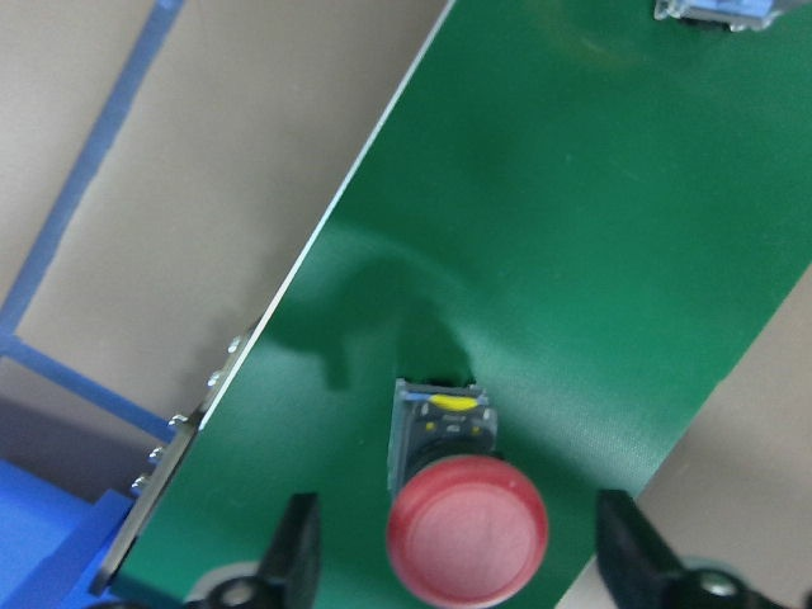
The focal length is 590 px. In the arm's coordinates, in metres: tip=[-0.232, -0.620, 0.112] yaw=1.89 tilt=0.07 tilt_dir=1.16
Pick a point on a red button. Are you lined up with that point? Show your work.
Red button: pixel (466, 532)
Spot straight below the gripper: (455, 517)
Error right in the image ≈ 0.002 m
Error up in the image ≈ 0.005 m, after correcting for the viewing angle (in raw pixels, the point is below the landing spot)
Image right, in the arm's axes = (cos(yaw), sin(yaw)) = (cos(1.89), sin(1.89)) = (-0.314, 0.949)
Image up, in the arm's axes = (-sin(yaw), cos(yaw)) = (-0.949, -0.314)
Move = error right × image right + error up × image up = 0.002 × (-0.314, 0.949) + 0.005 × (-0.949, -0.314) = (-0.005, 0.000) m
Target = tip + move = (-0.232, -0.620) + (-0.005, 0.000) = (-0.237, -0.620) m
Distance to move = √((-0.005)² + 0.000²) = 0.005 m
Lined up (within 0.02 m)? 0.005 < 0.02, so yes
